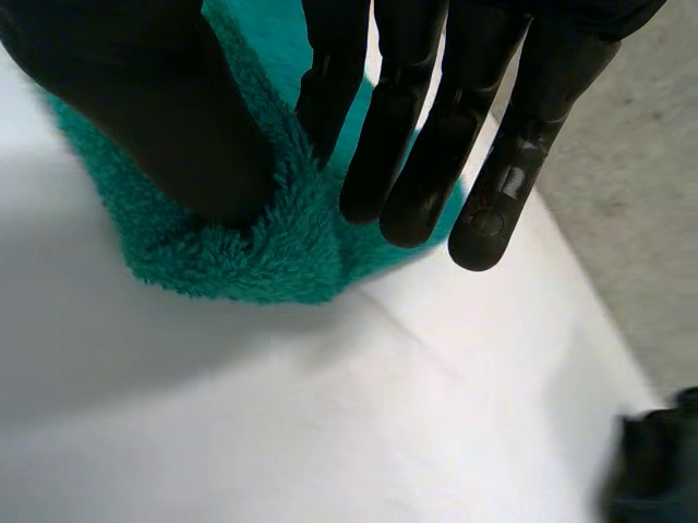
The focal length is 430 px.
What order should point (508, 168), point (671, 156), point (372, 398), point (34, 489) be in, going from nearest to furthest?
1. point (34, 489)
2. point (508, 168)
3. point (372, 398)
4. point (671, 156)

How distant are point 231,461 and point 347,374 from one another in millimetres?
57

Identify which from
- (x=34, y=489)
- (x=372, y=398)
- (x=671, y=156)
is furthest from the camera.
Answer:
(x=671, y=156)

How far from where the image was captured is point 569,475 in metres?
0.237

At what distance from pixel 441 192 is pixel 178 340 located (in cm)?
8.7

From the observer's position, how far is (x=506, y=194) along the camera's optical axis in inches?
4.44

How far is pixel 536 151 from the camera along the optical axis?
0.375ft

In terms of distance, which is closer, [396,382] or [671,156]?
[396,382]

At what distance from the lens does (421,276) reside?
234 millimetres

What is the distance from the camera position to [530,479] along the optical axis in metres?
0.209

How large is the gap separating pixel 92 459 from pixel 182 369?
0.030m

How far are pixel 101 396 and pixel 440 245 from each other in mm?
208

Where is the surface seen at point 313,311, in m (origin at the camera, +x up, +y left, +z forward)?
(-0.020, 0.012, 0.164)

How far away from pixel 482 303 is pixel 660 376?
42.5cm

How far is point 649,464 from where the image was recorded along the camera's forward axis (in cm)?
30.4

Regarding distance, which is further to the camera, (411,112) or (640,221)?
(640,221)

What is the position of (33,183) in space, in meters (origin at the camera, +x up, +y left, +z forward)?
(0.020, 0.085, 0.116)

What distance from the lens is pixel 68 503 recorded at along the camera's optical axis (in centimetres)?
8.8

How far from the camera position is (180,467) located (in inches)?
4.17

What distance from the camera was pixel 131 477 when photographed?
0.322 feet

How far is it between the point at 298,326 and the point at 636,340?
1.822 feet

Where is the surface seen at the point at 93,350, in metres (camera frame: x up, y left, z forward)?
(-0.023, 0.063, 0.106)

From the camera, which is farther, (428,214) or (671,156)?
(671,156)
